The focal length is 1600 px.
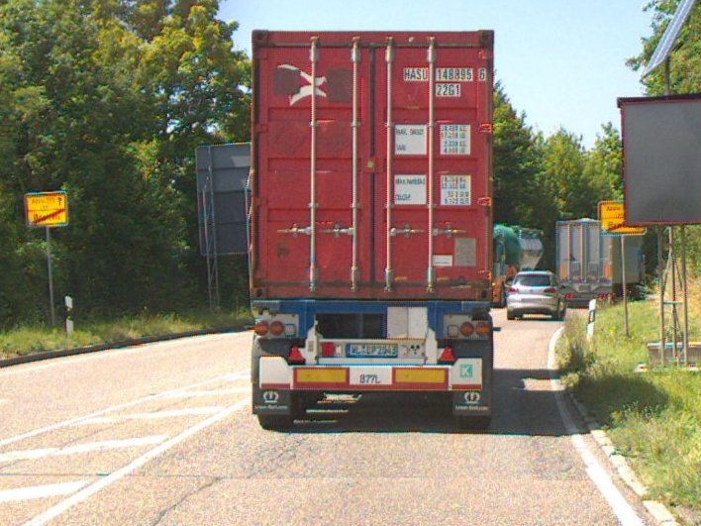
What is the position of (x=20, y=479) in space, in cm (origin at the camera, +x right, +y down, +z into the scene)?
(-248, 155, 1215)

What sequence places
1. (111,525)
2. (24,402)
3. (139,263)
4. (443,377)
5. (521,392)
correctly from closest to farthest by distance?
1. (111,525)
2. (443,377)
3. (24,402)
4. (521,392)
5. (139,263)

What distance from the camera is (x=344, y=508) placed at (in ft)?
34.6

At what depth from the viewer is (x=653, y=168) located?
24.0 meters

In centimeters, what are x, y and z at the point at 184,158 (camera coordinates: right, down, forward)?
(-580, -347, 5632)

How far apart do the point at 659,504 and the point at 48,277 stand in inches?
1271

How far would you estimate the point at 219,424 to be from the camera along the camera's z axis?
54.5ft

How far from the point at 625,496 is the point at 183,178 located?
154ft

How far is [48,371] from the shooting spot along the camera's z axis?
26.2 m

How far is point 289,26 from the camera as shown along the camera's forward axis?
50.7ft

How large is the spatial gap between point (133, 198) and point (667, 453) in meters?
37.3

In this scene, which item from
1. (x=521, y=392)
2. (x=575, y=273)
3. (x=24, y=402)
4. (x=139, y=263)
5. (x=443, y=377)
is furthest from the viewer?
(x=575, y=273)

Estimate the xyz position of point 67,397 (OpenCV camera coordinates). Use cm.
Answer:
(-353, 161, 2020)

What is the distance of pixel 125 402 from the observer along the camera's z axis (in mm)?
19233

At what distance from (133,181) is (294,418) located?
3278cm

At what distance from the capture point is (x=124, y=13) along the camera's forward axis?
2255 inches

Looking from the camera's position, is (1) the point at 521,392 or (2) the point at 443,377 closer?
(2) the point at 443,377

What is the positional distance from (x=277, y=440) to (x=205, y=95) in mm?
42472

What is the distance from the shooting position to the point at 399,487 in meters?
11.6

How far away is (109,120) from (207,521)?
111 feet

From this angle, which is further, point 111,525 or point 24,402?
point 24,402

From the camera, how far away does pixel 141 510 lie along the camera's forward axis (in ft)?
34.6

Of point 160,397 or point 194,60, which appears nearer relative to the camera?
point 160,397
